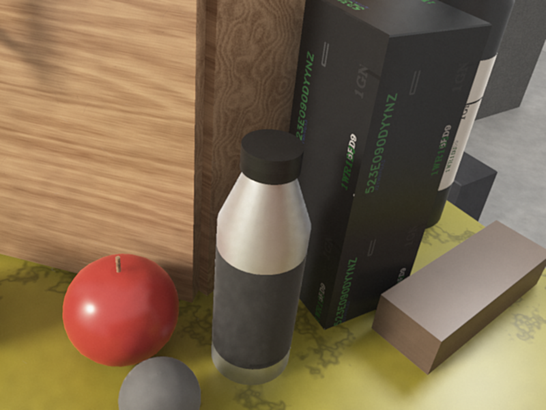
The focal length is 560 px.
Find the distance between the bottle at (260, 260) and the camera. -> The bottle at (260, 260) appears at a camera distance of 273 millimeters.
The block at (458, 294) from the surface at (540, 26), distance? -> distance from the block at (458, 294) to the surface at (540, 26) is roughly 2616 millimeters
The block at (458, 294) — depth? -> The estimated depth of the block at (458, 294) from the camera is 366 millimeters.
